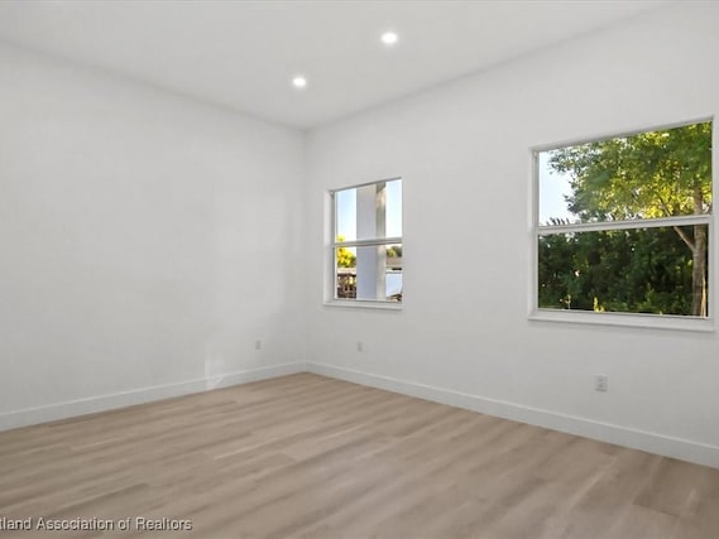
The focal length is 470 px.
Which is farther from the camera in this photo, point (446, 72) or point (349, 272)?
point (349, 272)

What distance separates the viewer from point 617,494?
248 centimetres

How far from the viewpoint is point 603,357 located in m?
3.31

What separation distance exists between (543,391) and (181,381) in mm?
3315

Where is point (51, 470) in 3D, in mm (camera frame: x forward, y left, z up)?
(2807, 1828, -1192)

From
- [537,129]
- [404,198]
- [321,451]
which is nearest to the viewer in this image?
[321,451]

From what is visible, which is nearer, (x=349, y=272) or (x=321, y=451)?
(x=321, y=451)

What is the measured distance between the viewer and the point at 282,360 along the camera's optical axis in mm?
5499

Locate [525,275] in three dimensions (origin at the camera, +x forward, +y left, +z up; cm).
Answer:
(374, -133, -5)

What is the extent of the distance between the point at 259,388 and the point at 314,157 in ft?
9.05

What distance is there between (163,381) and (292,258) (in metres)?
1.97

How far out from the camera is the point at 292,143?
5.64 m

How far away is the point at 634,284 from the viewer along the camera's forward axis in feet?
10.8

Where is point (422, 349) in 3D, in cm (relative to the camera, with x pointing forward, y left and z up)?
(446, -60, -76)

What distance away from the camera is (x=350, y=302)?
5.38 meters

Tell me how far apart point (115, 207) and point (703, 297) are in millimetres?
4583

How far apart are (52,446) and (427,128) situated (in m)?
3.94

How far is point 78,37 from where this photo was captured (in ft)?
11.6

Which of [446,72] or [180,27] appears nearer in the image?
[180,27]

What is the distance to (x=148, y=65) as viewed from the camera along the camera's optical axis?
3.98m

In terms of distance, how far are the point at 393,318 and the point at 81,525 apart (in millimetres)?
3123

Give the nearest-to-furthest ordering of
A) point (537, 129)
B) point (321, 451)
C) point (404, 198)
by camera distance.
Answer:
point (321, 451), point (537, 129), point (404, 198)

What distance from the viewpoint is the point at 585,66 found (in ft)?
11.3
